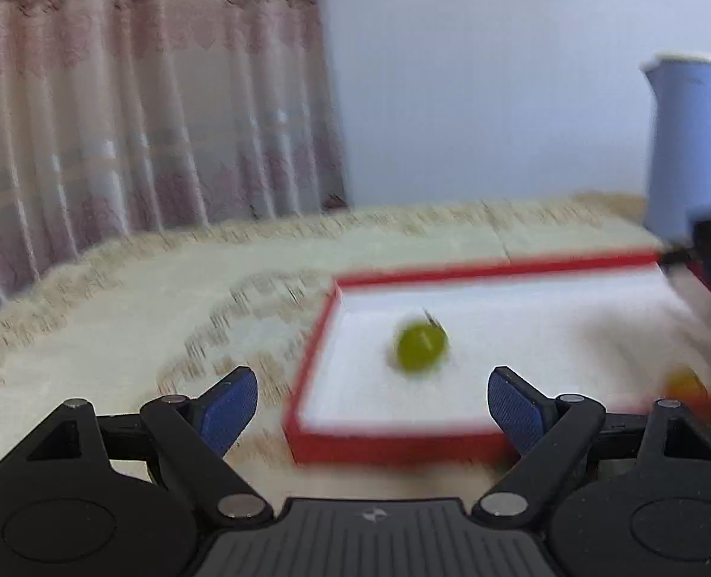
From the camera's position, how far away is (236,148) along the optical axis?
3.648ft

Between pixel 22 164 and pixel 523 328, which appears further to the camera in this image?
pixel 22 164

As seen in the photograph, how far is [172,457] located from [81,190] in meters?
0.97

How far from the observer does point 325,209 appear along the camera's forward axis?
1.47m

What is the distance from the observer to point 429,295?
38.1cm

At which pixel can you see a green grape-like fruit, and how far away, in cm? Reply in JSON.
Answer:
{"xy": [421, 345], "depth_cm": 28.9}

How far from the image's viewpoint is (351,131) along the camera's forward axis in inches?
53.63

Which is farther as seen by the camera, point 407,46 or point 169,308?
point 407,46

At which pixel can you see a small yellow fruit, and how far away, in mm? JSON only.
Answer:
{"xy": [683, 382], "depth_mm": 208}

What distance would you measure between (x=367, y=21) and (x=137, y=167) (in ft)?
2.58

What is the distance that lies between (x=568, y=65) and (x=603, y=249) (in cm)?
78.1

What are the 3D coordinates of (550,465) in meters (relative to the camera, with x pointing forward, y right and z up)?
(0.069, 0.033, -0.031)

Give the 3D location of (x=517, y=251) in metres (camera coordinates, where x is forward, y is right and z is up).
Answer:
(0.483, 0.183, 0.041)

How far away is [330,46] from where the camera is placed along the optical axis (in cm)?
126.1

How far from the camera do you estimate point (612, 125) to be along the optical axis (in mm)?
981

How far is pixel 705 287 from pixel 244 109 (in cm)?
114.1

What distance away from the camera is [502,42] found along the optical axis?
1.02 meters

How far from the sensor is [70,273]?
2.028 feet

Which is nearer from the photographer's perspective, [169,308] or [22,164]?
[169,308]
